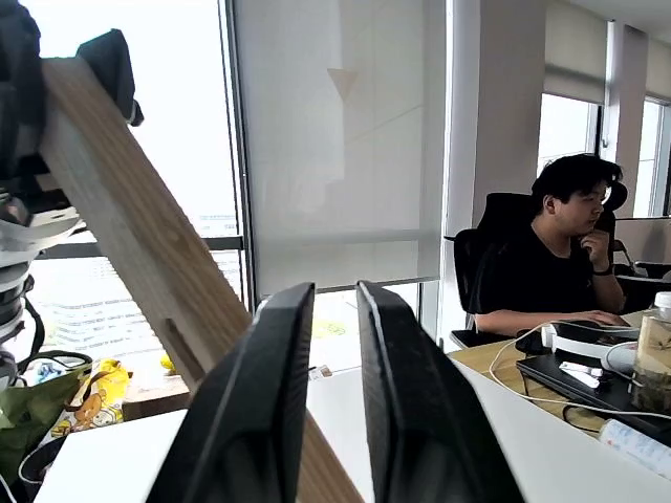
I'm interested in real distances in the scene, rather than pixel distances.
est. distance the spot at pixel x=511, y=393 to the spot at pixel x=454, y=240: 32.8 inches.
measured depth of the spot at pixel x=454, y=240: 51.7 inches.
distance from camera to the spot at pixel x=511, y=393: 22.6 inches.
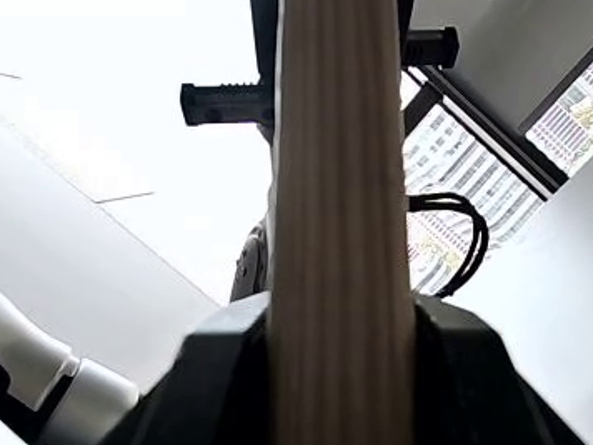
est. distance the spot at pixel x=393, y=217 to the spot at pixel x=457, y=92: 56.8 inches.
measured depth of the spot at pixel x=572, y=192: 19.2 inches.
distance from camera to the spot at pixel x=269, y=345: 3.1 inches.
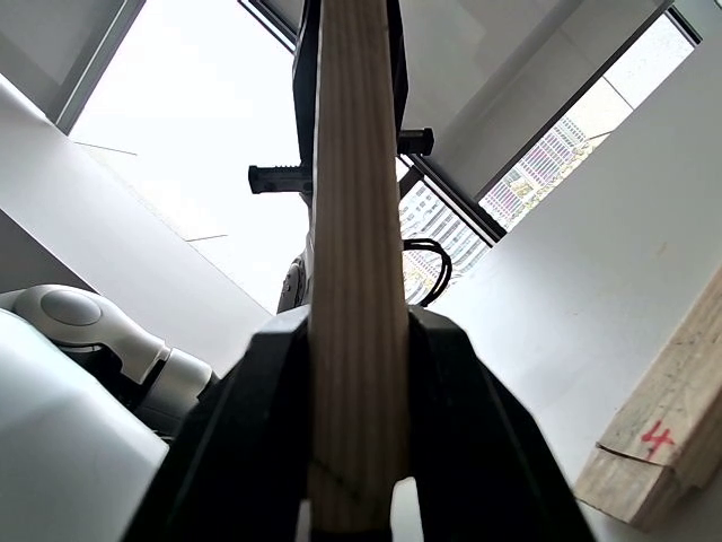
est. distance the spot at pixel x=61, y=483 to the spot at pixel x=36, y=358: 2.8 inches.
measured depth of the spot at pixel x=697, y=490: 5.0 inches.
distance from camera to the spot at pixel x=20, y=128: 46.6 inches.
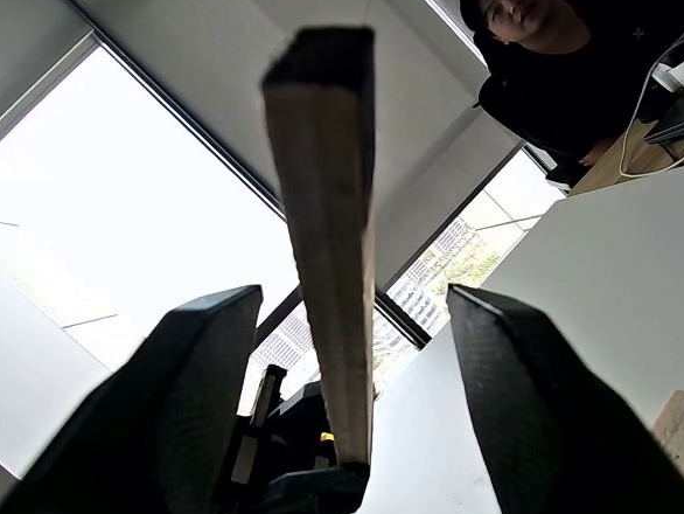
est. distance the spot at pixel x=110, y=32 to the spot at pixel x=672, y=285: 75.6 inches.
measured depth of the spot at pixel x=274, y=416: 7.8 inches.
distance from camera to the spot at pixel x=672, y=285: 12.3 inches.
